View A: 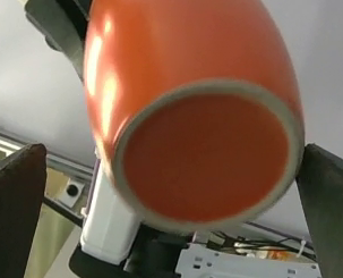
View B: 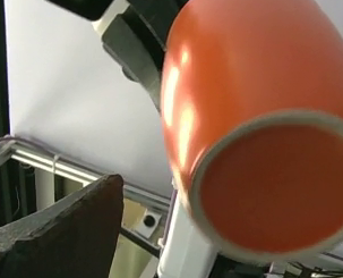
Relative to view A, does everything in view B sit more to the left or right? Right.
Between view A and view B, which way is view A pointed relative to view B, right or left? Right.
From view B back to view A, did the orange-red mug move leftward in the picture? Yes.
